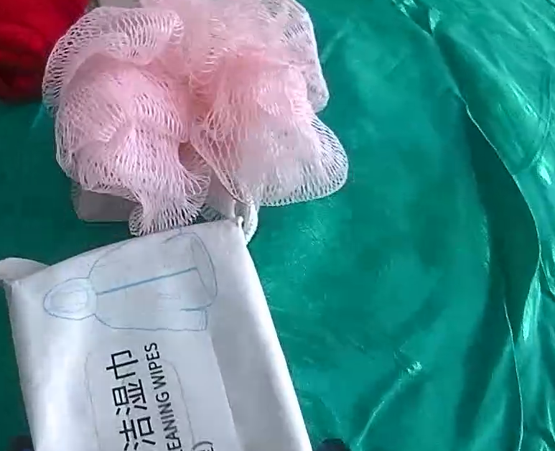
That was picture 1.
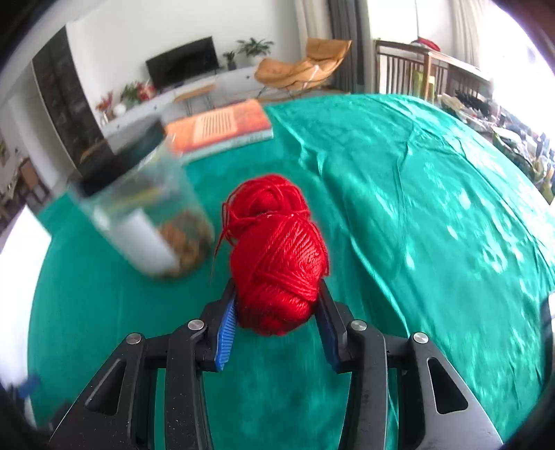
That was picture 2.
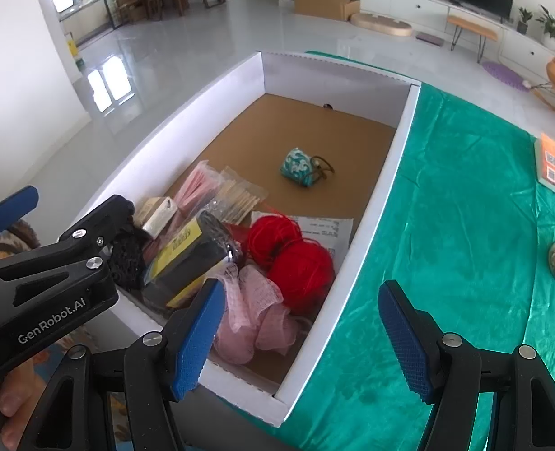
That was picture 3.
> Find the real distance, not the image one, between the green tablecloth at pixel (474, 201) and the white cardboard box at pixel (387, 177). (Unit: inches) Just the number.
8.1
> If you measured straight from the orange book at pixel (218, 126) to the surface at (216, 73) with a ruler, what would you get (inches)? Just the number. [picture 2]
98.3
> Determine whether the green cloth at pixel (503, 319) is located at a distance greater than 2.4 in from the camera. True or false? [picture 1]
True
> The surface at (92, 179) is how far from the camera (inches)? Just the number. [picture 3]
51.7
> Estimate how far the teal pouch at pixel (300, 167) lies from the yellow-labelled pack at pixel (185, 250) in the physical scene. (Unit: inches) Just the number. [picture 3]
7.5
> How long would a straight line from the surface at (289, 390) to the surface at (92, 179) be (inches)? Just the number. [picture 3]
62.9
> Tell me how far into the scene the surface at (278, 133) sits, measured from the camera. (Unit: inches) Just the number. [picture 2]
12.0
